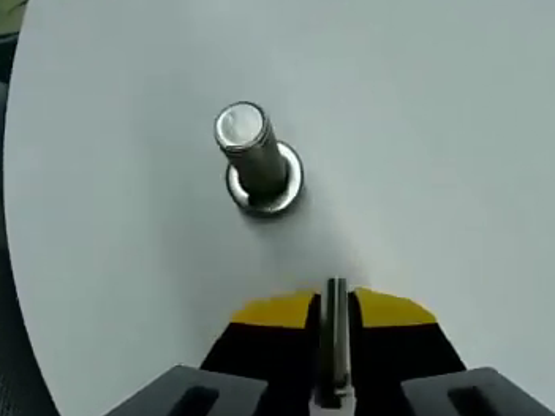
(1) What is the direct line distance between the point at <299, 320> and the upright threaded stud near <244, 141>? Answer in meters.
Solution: 0.06 meters
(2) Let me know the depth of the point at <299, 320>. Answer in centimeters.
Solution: 9 centimeters
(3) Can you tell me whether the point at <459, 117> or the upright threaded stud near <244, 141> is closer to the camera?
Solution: The upright threaded stud near <244, 141>
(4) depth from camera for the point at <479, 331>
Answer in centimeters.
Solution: 14 centimeters
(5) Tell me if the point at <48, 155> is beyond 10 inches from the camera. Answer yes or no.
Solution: No
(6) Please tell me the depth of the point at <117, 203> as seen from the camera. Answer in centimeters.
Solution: 18 centimeters
